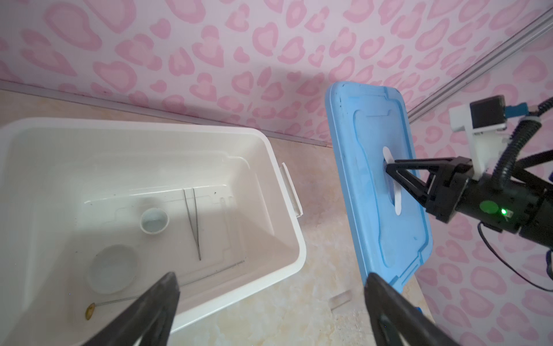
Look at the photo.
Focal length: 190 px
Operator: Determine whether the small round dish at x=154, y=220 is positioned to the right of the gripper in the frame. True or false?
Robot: False
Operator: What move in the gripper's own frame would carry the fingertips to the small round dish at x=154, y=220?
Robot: Left 8.1 inches / down 5.6 inches / forward 8.6 inches
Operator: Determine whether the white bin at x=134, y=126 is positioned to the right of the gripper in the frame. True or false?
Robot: False
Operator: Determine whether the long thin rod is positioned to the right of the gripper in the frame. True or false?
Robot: False
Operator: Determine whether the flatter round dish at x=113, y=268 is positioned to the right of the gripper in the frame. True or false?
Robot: False
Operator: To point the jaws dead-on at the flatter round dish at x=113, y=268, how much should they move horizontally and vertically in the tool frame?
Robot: Left 9.4 inches / down 6.7 inches
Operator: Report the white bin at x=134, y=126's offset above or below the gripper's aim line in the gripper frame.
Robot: Up 0.9 inches
